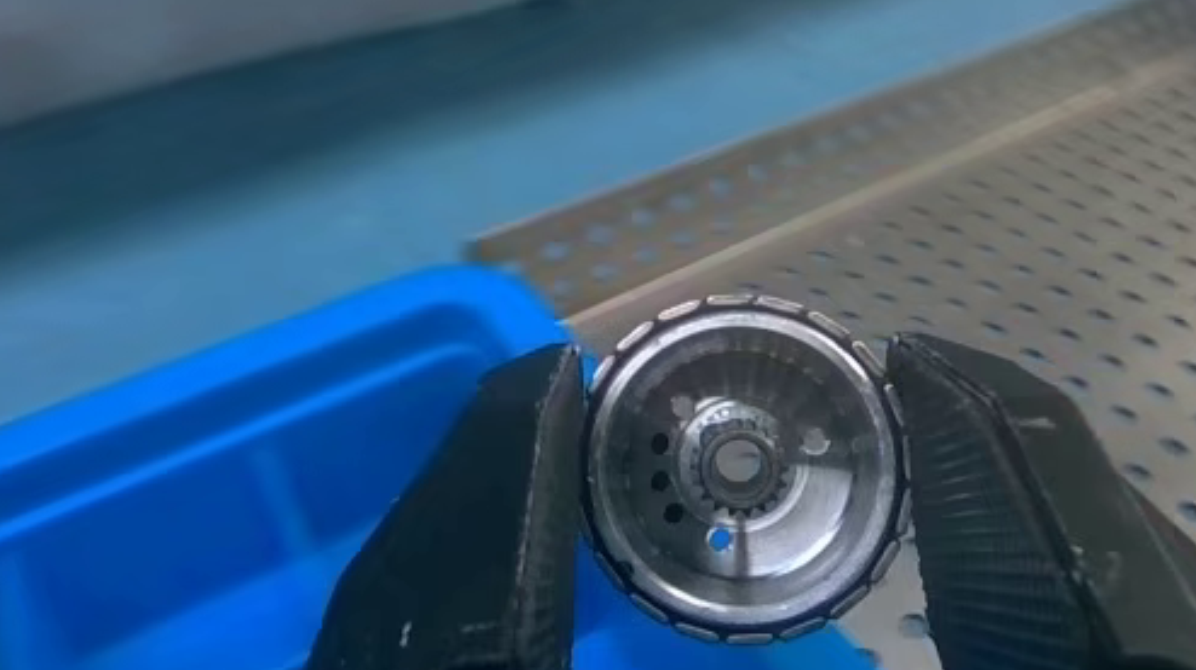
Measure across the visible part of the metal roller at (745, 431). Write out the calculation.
Physical span ≈ 3.7 cm
Edges: (745, 298), (745, 642)
Span in the image = 642 - 298 = 344 px
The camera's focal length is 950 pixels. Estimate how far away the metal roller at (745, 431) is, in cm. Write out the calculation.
Distance = focal length × physical span / span in the image = 950 × 3.7 / 344 = 10.2 cm
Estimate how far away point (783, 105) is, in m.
0.40
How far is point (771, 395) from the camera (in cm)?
10.8
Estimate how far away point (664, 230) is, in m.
0.30
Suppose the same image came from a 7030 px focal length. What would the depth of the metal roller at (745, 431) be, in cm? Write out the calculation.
Distance = focal length × physical span / span in the image = 7030 × 3.7 / 344 = 75.6 cm
